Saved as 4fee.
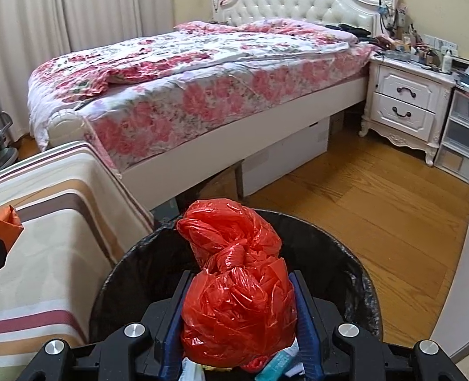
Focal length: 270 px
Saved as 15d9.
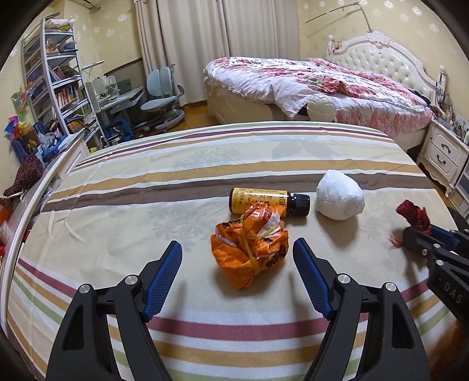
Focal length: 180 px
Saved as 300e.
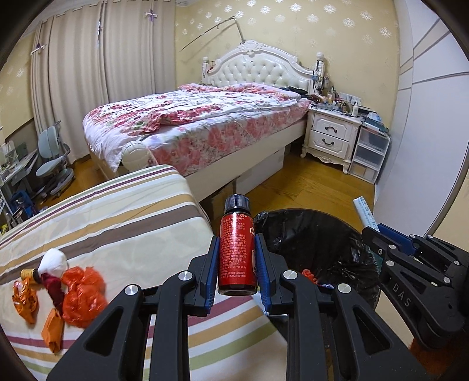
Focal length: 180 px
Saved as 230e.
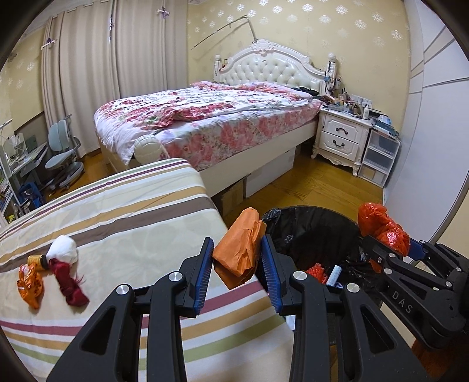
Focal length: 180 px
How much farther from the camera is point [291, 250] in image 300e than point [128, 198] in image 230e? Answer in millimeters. 80
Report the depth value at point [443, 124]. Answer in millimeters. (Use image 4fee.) 1203
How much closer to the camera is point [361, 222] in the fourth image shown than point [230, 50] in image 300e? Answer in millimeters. 1832
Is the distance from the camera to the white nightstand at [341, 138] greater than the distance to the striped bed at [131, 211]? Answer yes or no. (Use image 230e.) Yes.
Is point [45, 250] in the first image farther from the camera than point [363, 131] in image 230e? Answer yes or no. No.
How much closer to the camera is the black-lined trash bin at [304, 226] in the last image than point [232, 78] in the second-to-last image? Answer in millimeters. 1786
